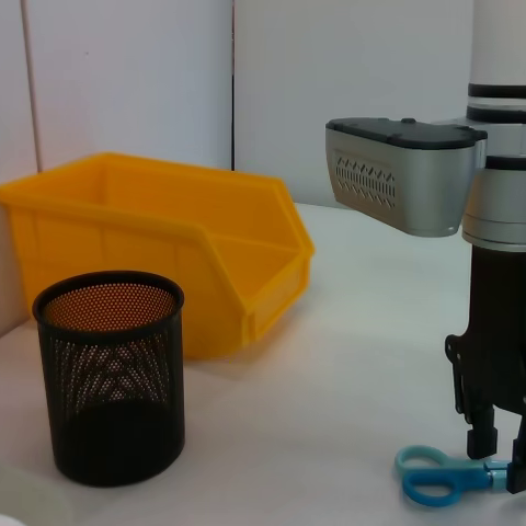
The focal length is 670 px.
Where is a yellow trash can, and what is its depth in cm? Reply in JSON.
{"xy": [148, 241], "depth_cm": 48.5}
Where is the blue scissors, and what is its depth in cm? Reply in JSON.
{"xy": [437, 480], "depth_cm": 40.7}
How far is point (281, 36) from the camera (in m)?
0.88
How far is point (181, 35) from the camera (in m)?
0.76
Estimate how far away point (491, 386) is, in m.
0.37
